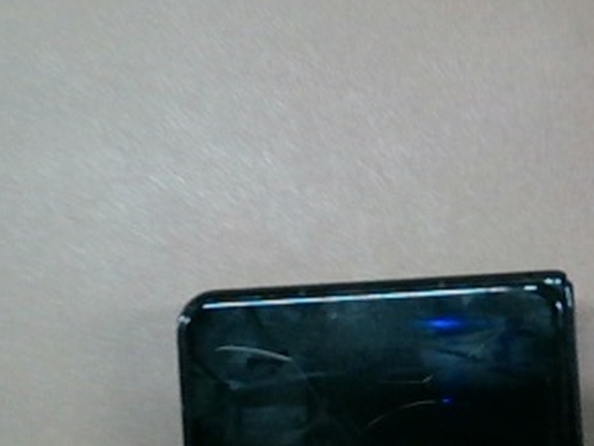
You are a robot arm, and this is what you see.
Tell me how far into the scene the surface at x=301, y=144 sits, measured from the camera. 17.9 centimeters
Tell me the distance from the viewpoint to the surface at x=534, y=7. 17.3 centimeters
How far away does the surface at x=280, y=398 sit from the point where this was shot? 13.8 centimeters
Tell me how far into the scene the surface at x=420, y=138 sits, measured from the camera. 17.5 centimeters
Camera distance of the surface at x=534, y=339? 12.9 centimeters
